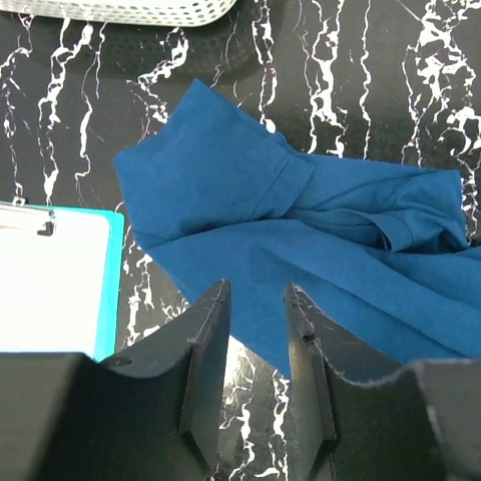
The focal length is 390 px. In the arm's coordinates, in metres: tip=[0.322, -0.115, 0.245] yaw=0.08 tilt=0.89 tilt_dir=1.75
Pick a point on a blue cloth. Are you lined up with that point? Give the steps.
Blue cloth: pixel (225, 202)
Where the gripper would land if it went straight down: (283, 273)
Offset right in the picture ≈ -0.053 m
Offset up in the picture ≈ 0.058 m
Picture right, in the arm's axes = (cos(yaw), sin(yaw)) = (cos(0.08), sin(0.08)) = (0.997, 0.080)
Picture up, in the arm's axes = (-sin(yaw), cos(yaw)) = (-0.080, 0.997)
Move = offset right · picture right + offset up · picture up = -0.053 · (0.997, 0.080) + 0.058 · (-0.080, 0.997) = (-0.057, 0.054) m
Target = tip + move = (0.322, -0.115) + (-0.057, 0.054) = (0.265, -0.061) m
Length of the move = √((-0.057)² + 0.054²) = 0.079 m
Lined up (within 0.02 m)? 0.079 ≥ 0.02, so no
